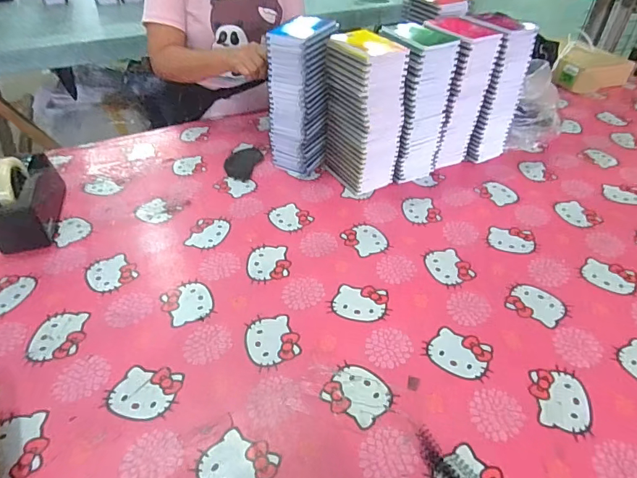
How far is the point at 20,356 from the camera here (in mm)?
603

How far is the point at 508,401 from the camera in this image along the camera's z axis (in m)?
0.548

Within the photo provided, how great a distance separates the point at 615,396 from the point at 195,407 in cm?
53.6

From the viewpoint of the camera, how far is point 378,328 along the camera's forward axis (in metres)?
0.631

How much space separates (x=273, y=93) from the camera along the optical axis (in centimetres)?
83.7

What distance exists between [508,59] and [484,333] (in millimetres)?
547

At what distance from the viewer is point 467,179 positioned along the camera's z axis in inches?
36.25

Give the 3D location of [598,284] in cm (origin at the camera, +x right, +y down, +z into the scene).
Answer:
(46.4, 7.3, 69.7)

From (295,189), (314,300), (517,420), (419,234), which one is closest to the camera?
(517,420)

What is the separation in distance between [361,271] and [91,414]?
0.424 metres

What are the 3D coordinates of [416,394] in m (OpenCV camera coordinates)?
(0.127, 0.200, 0.558)

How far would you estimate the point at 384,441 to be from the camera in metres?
0.514

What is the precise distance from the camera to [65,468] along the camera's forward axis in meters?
0.499

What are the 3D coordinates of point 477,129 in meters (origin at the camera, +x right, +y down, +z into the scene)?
(0.351, -0.242, 0.913)

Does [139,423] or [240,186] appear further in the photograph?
[240,186]

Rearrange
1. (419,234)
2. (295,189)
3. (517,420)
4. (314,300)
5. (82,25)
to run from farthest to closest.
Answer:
(82,25) → (295,189) → (419,234) → (314,300) → (517,420)

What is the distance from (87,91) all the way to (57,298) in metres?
2.033

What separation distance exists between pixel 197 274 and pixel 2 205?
345 mm

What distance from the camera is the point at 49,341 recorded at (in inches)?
24.47

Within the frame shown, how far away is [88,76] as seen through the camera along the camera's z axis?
7.457ft

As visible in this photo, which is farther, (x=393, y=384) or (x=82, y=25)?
(x=82, y=25)

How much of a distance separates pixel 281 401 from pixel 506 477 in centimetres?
27.2

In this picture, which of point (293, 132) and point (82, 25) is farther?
point (82, 25)
